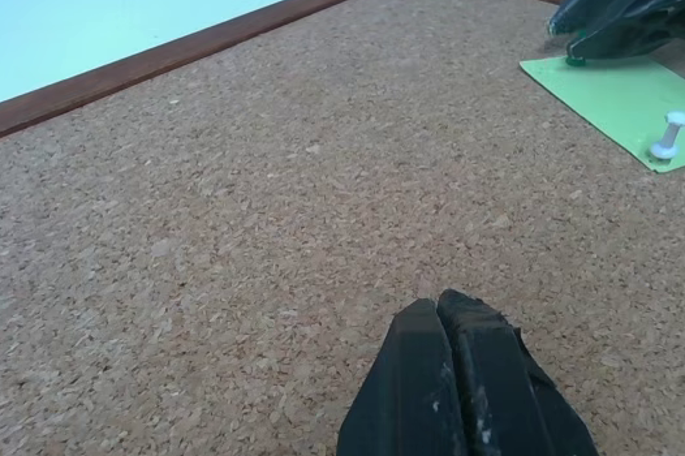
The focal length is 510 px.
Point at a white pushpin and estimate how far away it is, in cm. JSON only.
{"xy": [666, 149], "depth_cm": 15.0}
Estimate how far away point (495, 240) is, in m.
0.130
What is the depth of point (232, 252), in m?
0.127
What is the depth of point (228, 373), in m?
0.104
